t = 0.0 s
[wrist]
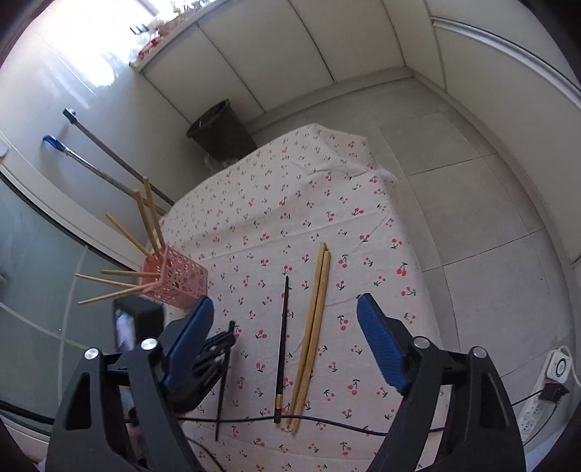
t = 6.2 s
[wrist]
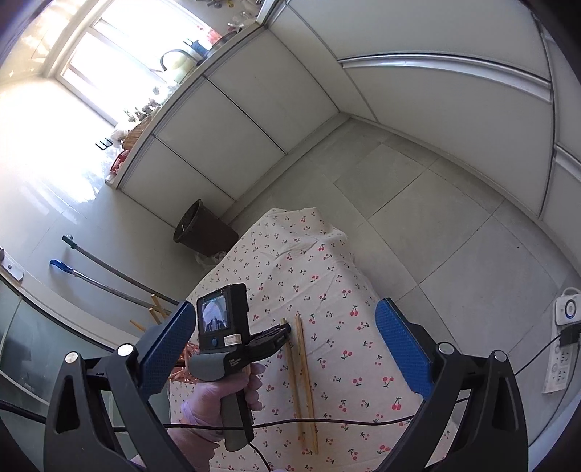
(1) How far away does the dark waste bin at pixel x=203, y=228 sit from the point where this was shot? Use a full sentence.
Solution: Along the camera's viewing axis, the dark waste bin at pixel x=203, y=228 is 106.2 centimeters out.
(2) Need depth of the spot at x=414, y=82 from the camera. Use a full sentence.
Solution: The camera sees the spot at x=414, y=82 at a depth of 39.2 centimeters.
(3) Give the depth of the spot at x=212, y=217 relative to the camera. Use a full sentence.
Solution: Along the camera's viewing axis, the spot at x=212, y=217 is 111.8 centimeters out.
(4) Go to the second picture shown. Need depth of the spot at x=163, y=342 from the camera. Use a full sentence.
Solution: The spot at x=163, y=342 appears at a camera distance of 7.7 centimeters.
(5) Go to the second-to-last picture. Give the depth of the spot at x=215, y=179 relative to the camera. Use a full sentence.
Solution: The photo places the spot at x=215, y=179 at a depth of 54.0 centimeters.
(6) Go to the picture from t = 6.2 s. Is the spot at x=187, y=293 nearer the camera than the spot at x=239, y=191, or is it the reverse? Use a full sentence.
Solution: Of the spot at x=187, y=293 and the spot at x=239, y=191, the camera is closer to the spot at x=187, y=293.
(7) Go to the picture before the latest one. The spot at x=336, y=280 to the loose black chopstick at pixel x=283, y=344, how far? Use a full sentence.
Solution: In the real scene, the spot at x=336, y=280 and the loose black chopstick at pixel x=283, y=344 are separated by 10.4 centimeters, point to point.
